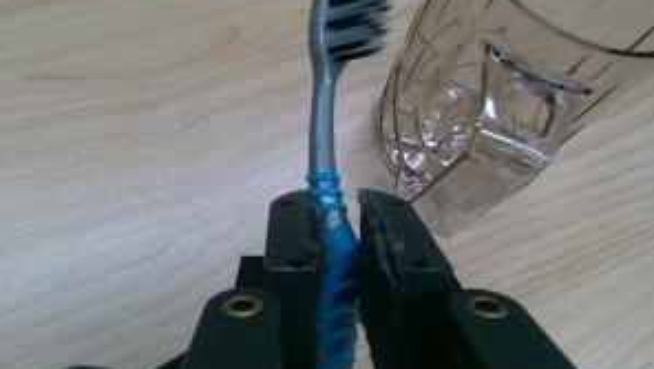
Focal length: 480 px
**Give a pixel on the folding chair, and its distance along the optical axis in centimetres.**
This image doesn't seem to have a folding chair in it.

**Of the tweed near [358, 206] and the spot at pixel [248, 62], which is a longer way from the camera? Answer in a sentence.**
I'd need a view that shows the tweed, and this one doesn't.

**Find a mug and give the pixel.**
[529, 71]

